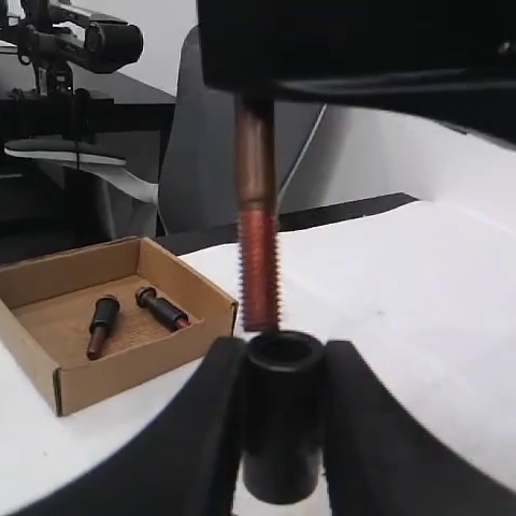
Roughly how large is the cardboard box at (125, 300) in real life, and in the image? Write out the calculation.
Real size ≈ 15.5 cm
Endpoints: (10, 350), (194, 271)
Size in pixels = √((194 − 10)² + (350 − 271)²) = 200 px
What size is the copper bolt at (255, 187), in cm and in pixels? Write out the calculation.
Real size ≈ 4.9 cm
Endpoints: (253, 99), (259, 330)
Size in pixels = √((259 − 253)² + (330 − 99)²) = 231 px
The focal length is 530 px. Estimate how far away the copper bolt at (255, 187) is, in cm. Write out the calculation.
Depth = focal length × real size ÷ size in pixels = 530 × 4.9 ÷ 231 = 11.2 cm
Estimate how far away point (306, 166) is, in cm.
108.5
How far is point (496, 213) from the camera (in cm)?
77.9
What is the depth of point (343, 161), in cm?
100.1
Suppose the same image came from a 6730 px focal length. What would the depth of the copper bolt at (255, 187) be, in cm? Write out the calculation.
Depth = focal length × real size ÷ size in pixels = 6730 × 4.9 ÷ 231 = 142.8 cm
